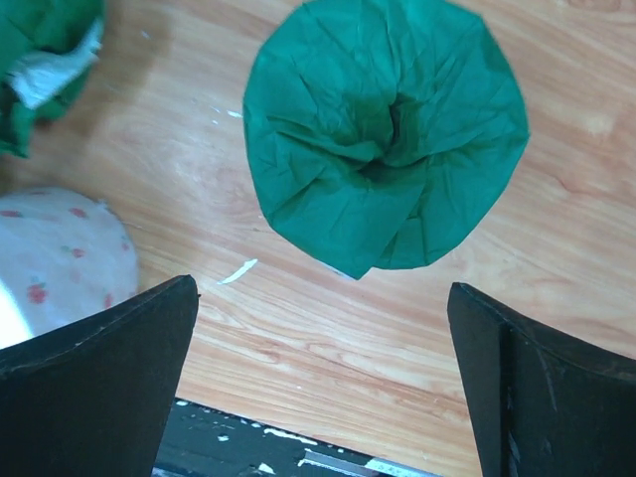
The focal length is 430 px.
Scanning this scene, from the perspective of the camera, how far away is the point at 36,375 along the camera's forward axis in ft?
0.24

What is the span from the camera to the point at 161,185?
0.943 ft

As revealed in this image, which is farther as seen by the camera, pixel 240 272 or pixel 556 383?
pixel 240 272

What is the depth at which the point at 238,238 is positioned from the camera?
0.30m

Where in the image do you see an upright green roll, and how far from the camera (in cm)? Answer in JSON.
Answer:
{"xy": [386, 134], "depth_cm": 16.8}

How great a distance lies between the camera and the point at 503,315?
0.10 meters

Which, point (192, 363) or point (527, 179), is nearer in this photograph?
point (527, 179)

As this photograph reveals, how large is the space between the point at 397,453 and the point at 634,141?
29.0 centimetres

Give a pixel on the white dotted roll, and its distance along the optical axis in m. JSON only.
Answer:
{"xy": [11, 258], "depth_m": 0.196}

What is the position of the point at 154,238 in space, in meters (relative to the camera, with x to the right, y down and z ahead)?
(-0.111, 0.000, 0.297)

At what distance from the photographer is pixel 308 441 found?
0.34 meters

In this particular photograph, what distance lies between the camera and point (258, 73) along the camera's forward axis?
164mm

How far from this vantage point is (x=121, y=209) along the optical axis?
292 millimetres

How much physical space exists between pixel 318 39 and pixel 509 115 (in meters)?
0.08

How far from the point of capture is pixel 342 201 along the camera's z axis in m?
0.17

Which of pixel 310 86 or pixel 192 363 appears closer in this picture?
pixel 310 86

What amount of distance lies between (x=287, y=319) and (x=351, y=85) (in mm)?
193

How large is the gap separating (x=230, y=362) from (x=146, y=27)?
232mm

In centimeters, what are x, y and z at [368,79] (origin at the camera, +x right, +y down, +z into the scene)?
(1.9, -6.1, 16.2)
